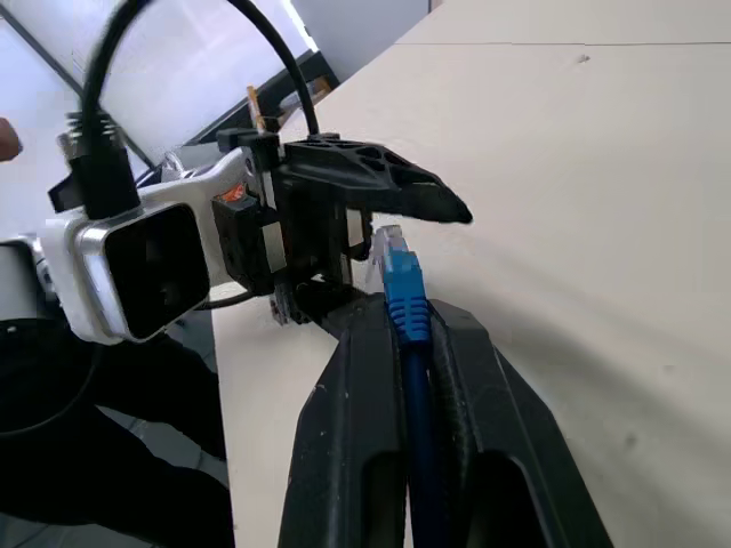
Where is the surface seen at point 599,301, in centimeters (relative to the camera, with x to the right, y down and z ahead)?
(10.1, 1.2, 18.8)

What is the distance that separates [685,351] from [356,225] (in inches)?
5.03

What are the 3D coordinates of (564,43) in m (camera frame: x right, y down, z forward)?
(0.165, -0.185, 0.358)

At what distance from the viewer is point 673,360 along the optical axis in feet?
0.516

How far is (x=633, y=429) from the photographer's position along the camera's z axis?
150 millimetres

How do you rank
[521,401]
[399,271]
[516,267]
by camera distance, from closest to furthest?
[521,401] → [399,271] → [516,267]

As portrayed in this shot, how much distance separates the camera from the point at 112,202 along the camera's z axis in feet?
0.525

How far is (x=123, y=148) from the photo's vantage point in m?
0.158

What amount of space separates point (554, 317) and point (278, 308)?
12.6 cm

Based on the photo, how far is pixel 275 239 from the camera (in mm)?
184

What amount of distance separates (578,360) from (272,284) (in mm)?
128

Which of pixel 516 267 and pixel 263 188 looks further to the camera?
pixel 516 267

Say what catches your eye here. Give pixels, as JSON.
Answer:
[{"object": "blue ethernet cable", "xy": [402, 299]}]

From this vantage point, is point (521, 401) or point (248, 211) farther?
point (248, 211)

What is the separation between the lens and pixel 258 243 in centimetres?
18.2

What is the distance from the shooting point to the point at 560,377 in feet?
0.578

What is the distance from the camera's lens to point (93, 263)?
0.155 m

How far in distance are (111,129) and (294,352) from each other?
16.7cm
